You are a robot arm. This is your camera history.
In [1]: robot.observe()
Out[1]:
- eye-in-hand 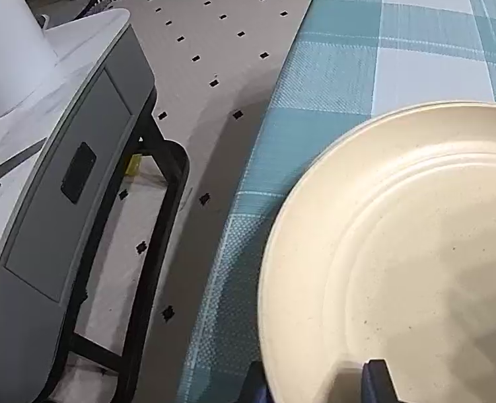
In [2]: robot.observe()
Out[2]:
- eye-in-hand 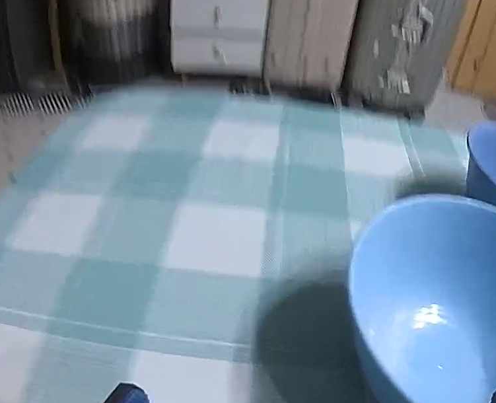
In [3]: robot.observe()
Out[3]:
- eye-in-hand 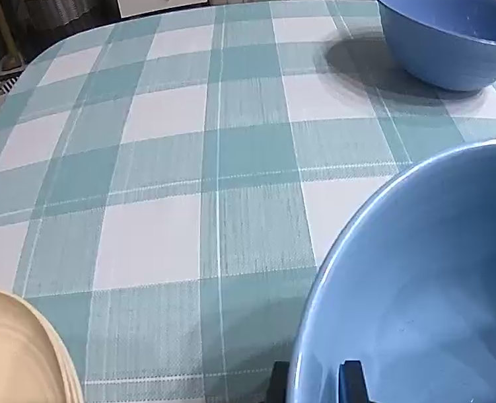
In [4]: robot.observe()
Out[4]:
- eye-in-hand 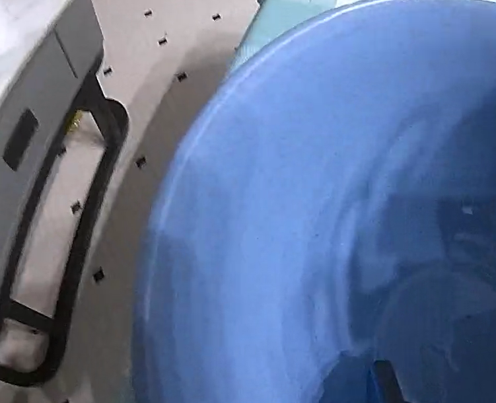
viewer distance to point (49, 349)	23.3 inches
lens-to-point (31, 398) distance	22.4 inches
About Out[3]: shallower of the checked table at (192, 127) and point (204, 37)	The checked table at (192, 127)
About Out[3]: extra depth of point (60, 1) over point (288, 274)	43.4 inches
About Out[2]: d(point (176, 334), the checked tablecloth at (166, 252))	3.0 inches
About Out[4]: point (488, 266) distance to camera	5.3 inches
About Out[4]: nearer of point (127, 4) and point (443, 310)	Point (443, 310)
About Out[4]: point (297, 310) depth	4.1 inches
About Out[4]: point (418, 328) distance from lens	5.1 inches
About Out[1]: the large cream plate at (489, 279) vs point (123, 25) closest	The large cream plate at (489, 279)
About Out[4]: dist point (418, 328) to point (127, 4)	46.2 inches
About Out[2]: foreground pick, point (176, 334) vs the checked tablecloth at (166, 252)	Point (176, 334)
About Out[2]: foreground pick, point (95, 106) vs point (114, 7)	Point (95, 106)
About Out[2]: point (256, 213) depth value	13.9 inches
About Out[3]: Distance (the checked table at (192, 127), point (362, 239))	10.3 inches
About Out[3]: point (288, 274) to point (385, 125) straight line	6.7 inches
